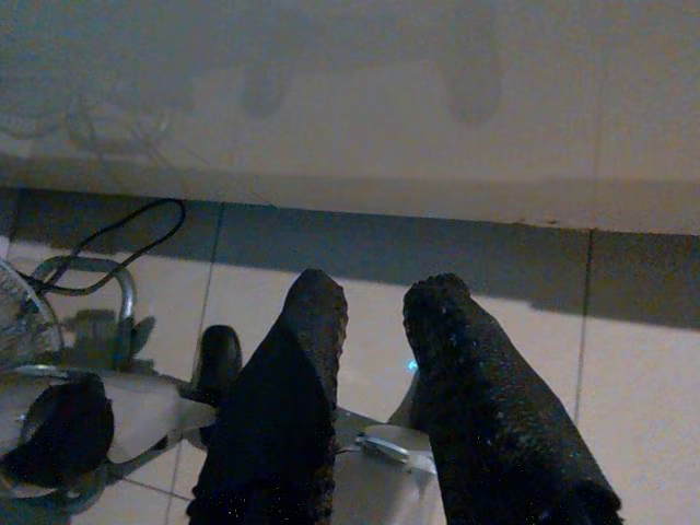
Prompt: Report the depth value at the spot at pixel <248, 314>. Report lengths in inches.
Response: 27.2 in

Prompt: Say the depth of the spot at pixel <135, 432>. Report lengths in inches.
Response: 17.4 in

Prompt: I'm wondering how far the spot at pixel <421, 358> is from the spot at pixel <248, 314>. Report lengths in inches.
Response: 24.8 in

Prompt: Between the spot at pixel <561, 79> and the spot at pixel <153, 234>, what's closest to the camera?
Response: the spot at pixel <561, 79>

